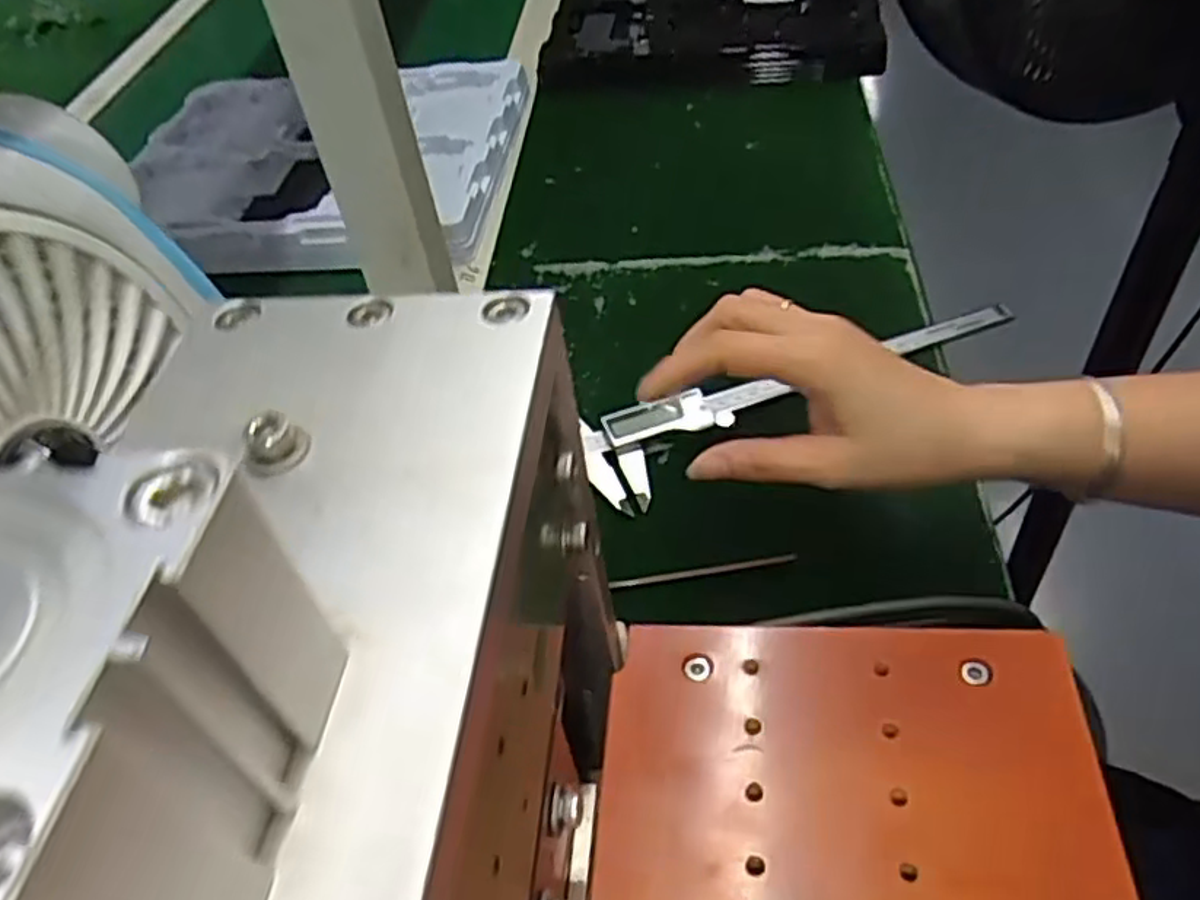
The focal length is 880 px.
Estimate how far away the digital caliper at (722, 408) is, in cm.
50.3
